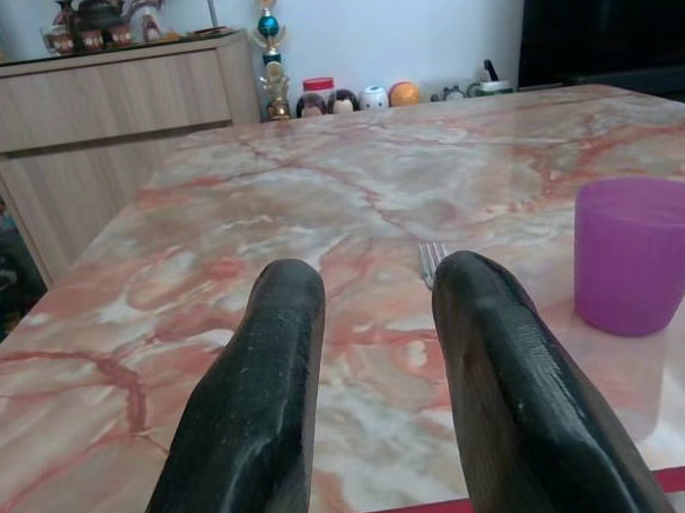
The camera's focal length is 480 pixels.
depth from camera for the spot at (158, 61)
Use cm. 100.8
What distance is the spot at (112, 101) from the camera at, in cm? 104.0
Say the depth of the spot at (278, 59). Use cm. 153.1
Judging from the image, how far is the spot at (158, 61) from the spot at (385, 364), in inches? 37.5
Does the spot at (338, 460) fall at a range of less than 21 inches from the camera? Yes.
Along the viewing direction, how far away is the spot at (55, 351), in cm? 34.8
